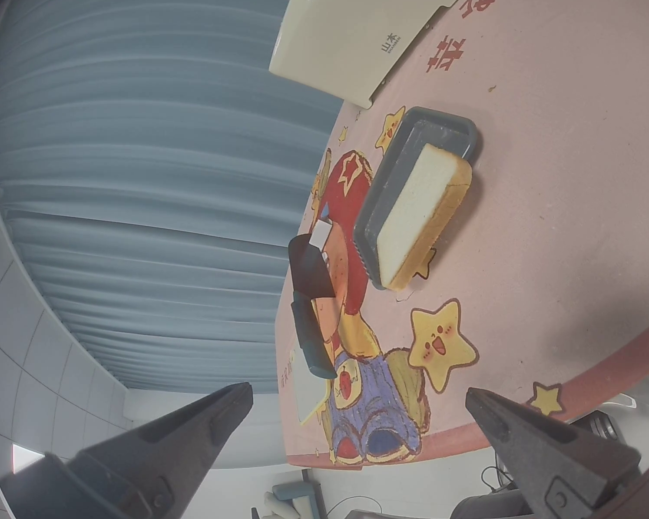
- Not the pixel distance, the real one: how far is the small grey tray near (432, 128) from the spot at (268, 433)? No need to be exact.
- 4024 millimetres
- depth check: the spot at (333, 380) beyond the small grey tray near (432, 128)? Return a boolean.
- true
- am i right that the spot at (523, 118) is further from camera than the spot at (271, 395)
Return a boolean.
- false
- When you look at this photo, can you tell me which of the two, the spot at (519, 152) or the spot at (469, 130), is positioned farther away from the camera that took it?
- the spot at (469, 130)
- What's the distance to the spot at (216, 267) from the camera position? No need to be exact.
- 1320 millimetres
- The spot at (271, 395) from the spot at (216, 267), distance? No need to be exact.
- 2810 millimetres
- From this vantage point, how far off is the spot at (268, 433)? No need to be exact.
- 2898 millimetres
